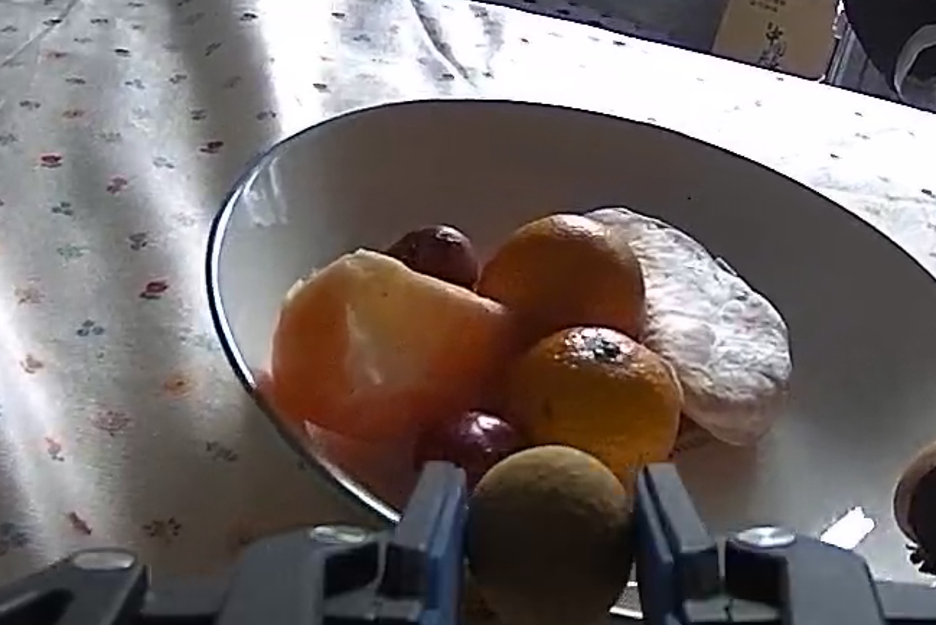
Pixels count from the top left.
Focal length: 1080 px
Q1. Reading the image from its top edge downward, does the small brown round fruit at (547, 530) come before the orange-fleshed wedge? Answer in JSON.
A1. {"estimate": "no"}

Q2. Which side of the frame, left or right, is free of the peeled pale citrus segment? Answer in JSON.
A2. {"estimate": "left"}

Q3. If the small brown round fruit at (547, 530) were pushed toward the right edge of the photo, would it get horizontally farther from the peeled pale citrus segment? Answer in JSON.
A3. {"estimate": "no"}

Q4. In a mirror-image copy of this picture, where would the orange-fleshed wedge be relative to the small brown round fruit at (547, 530): left or right? Answer in JSON.
A4. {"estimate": "right"}

Q5. Suppose the small brown round fruit at (547, 530) and the orange-fleshed wedge were aligned directly in front of the lens, one behind the other. Which would be hidden, the orange-fleshed wedge or the small brown round fruit at (547, 530)? Answer in JSON.
A5. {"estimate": "the orange-fleshed wedge"}

Q6. Is the claim 'the orange-fleshed wedge is nearer the camera than the small brown round fruit at (547, 530)' true? Answer in JSON.
A6. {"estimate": "no"}

